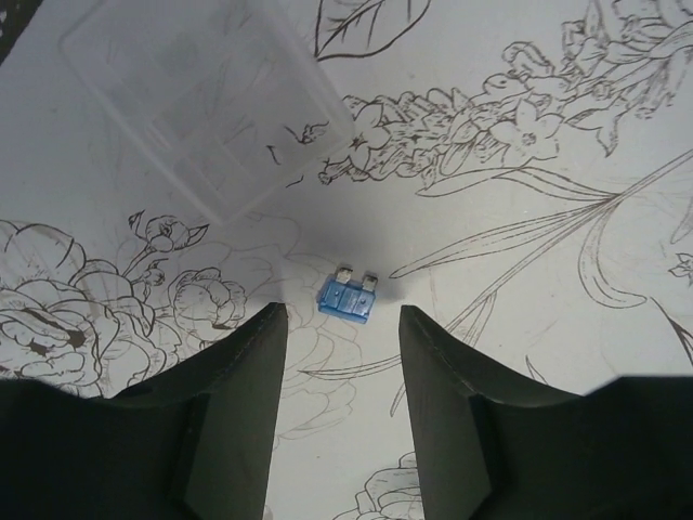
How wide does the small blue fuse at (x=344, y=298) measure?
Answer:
1.9 centimetres
